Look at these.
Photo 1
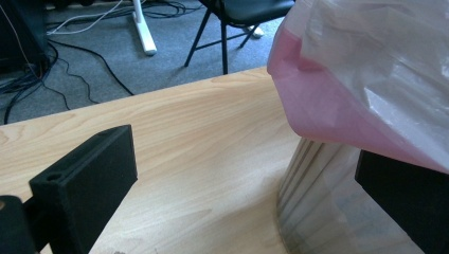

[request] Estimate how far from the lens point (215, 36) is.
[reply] 1.536 metres
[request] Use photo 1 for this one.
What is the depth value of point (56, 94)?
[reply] 1.125 metres
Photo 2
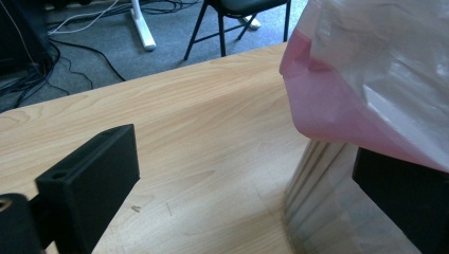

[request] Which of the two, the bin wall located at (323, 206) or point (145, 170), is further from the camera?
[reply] Point (145, 170)
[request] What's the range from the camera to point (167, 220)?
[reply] 0.234 metres
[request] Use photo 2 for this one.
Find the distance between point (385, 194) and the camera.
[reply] 0.077 metres
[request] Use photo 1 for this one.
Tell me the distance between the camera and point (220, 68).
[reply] 1.360 metres
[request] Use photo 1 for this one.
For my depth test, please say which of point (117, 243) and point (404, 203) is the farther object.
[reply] Point (117, 243)
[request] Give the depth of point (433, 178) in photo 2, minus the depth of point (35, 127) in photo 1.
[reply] -0.223 metres
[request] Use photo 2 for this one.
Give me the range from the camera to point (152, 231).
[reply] 0.227 metres
